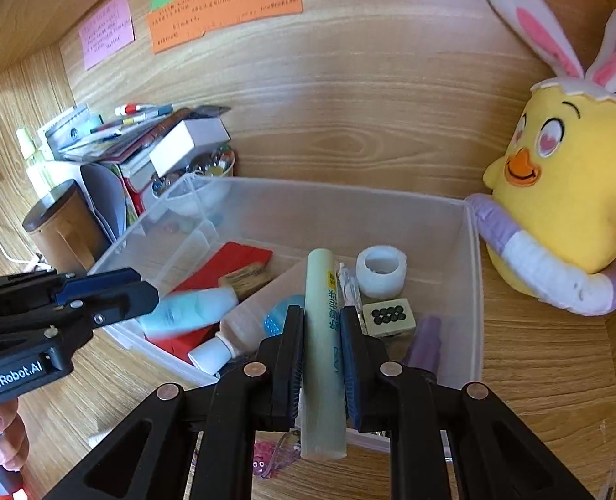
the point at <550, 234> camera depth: 124 millimeters.
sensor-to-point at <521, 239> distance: 133 millimeters.
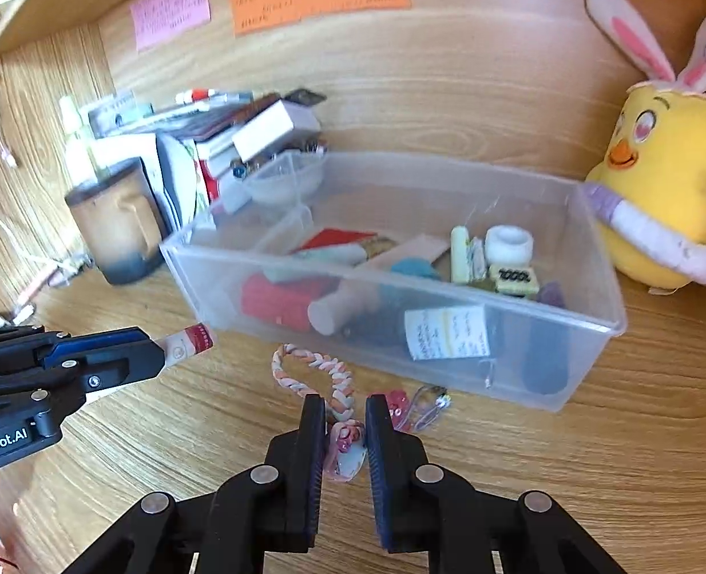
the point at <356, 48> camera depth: 317 millimeters.
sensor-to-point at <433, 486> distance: 69 millimeters.
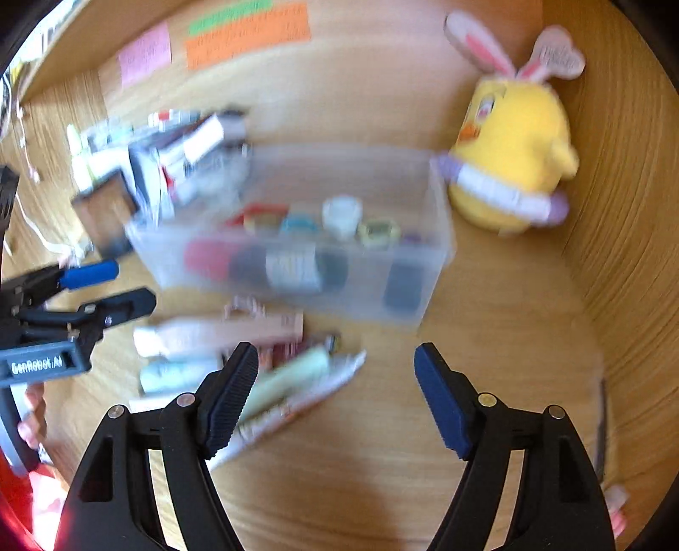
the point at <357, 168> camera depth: 258 millimeters.
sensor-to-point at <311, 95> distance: 297 millimeters.
